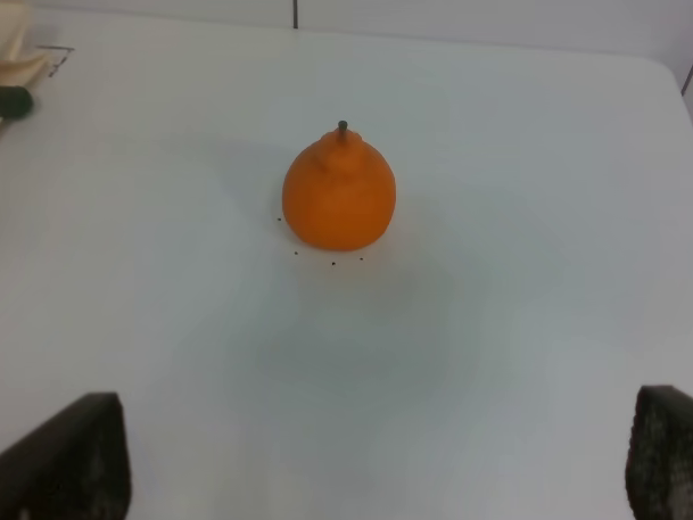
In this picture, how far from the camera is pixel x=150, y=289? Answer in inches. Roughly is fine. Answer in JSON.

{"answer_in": 19}

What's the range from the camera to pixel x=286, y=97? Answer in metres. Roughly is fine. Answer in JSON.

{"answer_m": 0.64}

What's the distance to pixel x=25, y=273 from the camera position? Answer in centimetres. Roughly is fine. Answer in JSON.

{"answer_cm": 49}

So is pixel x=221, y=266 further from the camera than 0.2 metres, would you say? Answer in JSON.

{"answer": true}

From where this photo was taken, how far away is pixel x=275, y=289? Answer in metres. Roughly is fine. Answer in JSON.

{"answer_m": 0.48}

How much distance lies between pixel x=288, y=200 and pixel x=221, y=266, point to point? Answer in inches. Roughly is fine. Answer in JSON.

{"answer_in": 3}

